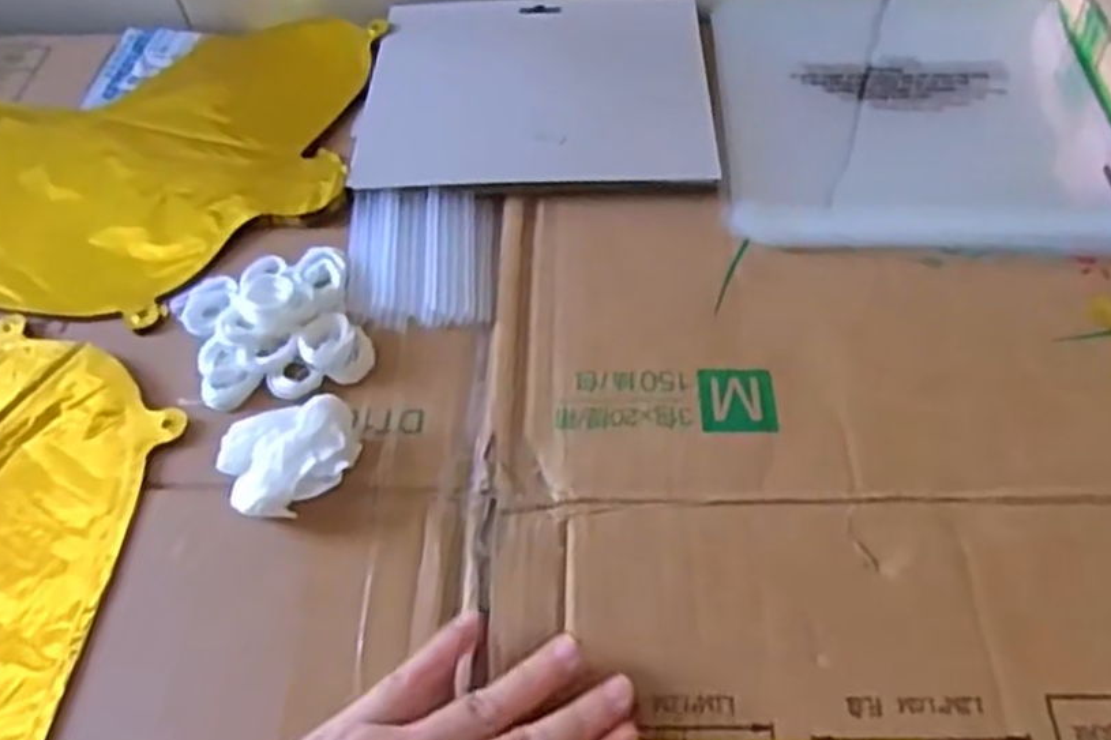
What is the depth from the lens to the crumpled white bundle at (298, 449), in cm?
40.1
